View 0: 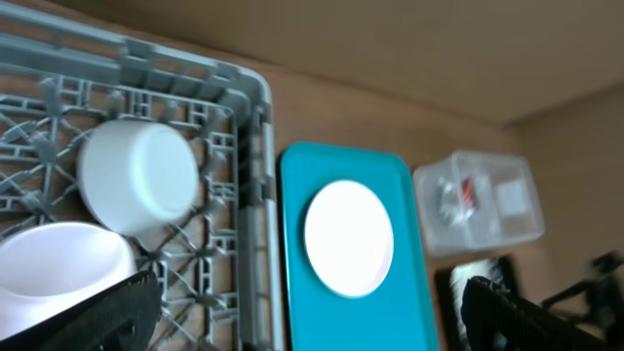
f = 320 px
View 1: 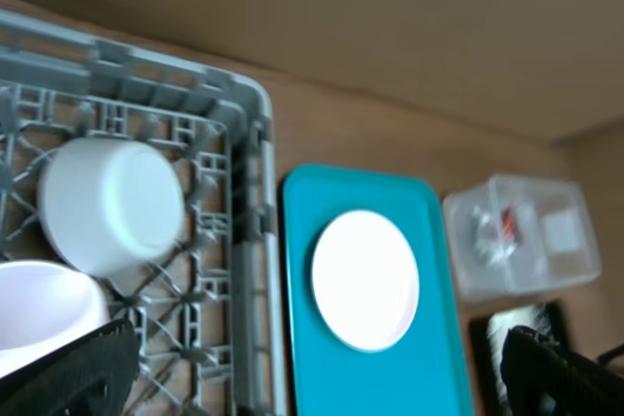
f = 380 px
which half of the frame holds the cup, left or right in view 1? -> left
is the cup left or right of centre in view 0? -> left
